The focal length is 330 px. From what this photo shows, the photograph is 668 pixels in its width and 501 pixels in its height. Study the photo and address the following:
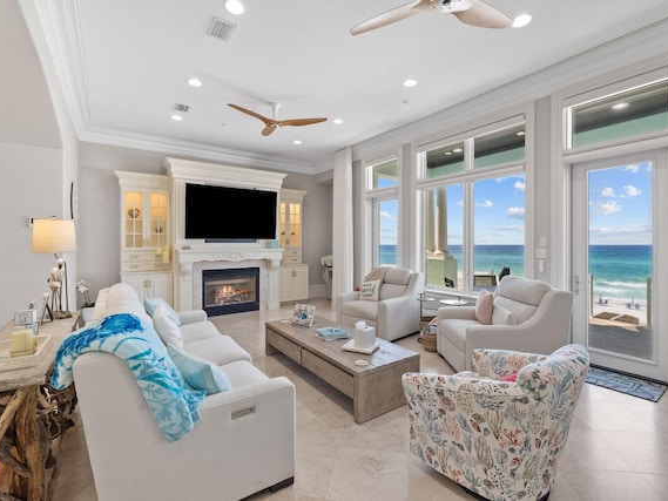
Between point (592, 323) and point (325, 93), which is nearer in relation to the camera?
point (592, 323)

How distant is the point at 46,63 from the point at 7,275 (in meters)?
2.22

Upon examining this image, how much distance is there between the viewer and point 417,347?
4.04 metres

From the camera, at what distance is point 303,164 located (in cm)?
753

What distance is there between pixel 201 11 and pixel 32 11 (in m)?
1.08

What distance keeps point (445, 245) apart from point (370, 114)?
222 centimetres

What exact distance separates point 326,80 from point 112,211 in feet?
13.9

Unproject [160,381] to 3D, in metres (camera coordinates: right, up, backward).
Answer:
(-0.69, -0.53, -1.36)

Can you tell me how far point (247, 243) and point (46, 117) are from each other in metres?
3.50

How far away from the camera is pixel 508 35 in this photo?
2.92 m

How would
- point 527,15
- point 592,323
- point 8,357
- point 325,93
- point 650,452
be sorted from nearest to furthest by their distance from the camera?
1. point 8,357
2. point 650,452
3. point 527,15
4. point 592,323
5. point 325,93

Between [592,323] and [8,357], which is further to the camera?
[592,323]

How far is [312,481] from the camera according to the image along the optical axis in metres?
1.81

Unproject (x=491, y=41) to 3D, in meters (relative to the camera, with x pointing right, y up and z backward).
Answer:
(1.44, 1.91, -3.01)

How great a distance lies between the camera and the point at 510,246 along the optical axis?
4.23 metres

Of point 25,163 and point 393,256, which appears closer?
point 25,163

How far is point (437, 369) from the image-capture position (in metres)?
3.35

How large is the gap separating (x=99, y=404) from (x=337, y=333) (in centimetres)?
203

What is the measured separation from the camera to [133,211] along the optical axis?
5607 millimetres

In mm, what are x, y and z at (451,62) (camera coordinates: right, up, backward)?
(1201, 1920, -3376)

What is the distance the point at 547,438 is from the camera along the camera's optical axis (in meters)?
1.46

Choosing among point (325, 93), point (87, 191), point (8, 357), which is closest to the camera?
point (8, 357)

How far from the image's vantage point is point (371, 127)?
530cm
